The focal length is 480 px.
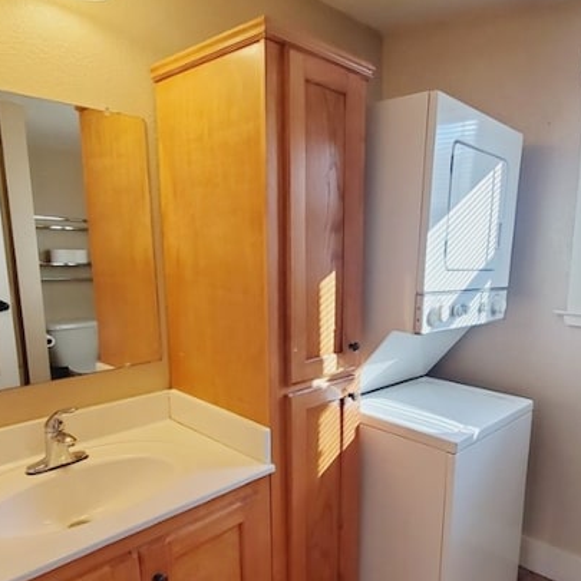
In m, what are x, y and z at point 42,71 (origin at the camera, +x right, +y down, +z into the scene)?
(-0.67, -0.60, 1.50)

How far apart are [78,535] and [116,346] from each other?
668mm

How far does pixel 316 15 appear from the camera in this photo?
2.10 m

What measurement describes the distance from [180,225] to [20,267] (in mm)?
458

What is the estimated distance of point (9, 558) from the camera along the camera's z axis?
103 centimetres

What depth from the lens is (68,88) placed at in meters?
1.54

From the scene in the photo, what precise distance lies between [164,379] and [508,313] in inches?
58.0

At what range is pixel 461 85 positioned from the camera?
7.06 ft

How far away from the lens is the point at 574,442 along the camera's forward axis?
1.85m

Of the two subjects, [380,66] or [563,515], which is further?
[380,66]

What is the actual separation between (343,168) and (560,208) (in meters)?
1.01

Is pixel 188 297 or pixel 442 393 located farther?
pixel 442 393

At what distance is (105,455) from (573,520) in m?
1.89

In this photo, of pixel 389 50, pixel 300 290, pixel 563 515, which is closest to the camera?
pixel 300 290

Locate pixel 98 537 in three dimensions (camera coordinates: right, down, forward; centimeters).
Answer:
(-42, 55, 108)

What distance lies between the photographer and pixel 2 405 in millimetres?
1450

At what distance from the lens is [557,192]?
1.89 m

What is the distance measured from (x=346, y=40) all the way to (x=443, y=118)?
3.09 ft

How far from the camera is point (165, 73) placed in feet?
5.36

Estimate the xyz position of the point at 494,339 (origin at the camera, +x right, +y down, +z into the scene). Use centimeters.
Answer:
(95, 23, 210)

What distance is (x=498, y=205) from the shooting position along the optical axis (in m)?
1.79

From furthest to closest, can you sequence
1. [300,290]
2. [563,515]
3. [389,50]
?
[389,50] → [563,515] → [300,290]
